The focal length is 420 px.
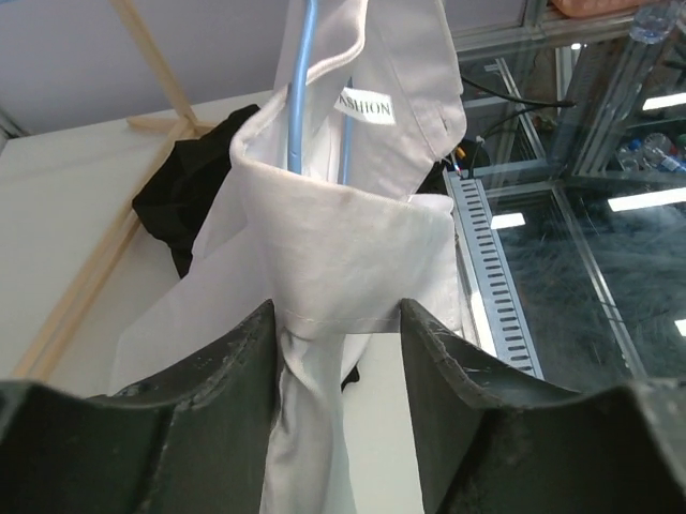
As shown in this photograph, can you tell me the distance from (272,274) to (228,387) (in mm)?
52

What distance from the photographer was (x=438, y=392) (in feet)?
0.288

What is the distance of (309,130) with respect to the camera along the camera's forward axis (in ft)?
0.486

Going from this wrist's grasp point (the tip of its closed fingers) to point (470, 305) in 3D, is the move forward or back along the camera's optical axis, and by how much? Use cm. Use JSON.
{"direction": "forward", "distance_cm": 32.8}

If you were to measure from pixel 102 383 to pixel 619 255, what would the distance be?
63.0 cm

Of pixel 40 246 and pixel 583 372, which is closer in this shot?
pixel 583 372

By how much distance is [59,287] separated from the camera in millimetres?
589

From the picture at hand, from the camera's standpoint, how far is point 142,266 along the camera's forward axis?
1.920 ft

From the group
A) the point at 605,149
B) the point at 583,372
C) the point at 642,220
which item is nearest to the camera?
the point at 583,372

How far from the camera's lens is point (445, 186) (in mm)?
570

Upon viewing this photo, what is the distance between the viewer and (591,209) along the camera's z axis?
0.519 m

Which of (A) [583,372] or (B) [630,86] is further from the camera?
(B) [630,86]

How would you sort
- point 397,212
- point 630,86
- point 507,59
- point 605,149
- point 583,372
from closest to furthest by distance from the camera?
1. point 397,212
2. point 583,372
3. point 605,149
4. point 630,86
5. point 507,59

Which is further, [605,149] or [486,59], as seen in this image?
[486,59]

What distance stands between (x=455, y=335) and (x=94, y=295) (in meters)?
0.592

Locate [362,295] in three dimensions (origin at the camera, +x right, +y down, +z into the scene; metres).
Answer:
(0.005, 0.012, 0.136)

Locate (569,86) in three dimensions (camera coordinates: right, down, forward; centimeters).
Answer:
(34.7, -26.7, 64.1)

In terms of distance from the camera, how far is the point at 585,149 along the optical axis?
22.46 inches

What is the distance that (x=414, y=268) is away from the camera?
0.148 metres

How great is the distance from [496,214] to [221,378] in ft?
1.682

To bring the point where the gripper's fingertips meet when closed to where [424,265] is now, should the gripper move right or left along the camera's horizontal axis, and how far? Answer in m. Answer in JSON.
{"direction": "right", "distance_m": 0.031}

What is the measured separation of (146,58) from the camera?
0.594 metres

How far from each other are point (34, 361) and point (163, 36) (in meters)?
0.558

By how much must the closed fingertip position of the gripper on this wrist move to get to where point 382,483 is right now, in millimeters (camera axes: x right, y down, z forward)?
(37, 198, 248)

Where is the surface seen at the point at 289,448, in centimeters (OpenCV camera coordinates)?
(-1.8, 6.1, 13.3)

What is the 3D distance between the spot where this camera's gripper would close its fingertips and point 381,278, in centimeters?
2.1

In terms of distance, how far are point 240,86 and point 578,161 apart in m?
0.607
